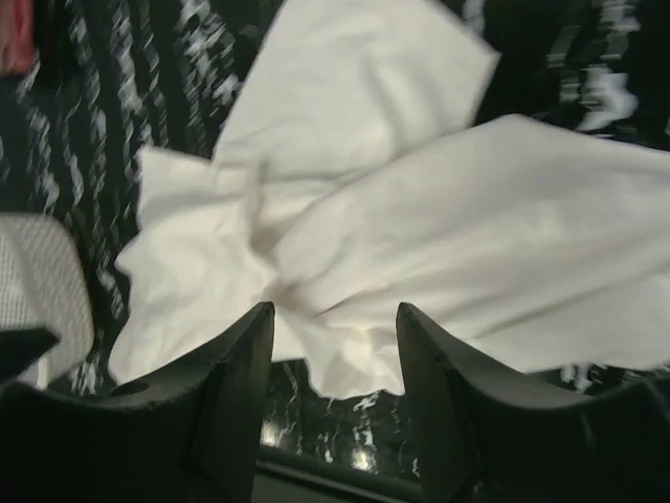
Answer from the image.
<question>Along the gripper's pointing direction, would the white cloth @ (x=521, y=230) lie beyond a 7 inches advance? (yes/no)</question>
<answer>No.</answer>
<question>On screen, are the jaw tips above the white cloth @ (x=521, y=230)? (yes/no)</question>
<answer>No.</answer>
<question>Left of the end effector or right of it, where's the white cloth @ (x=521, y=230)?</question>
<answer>Right.</answer>
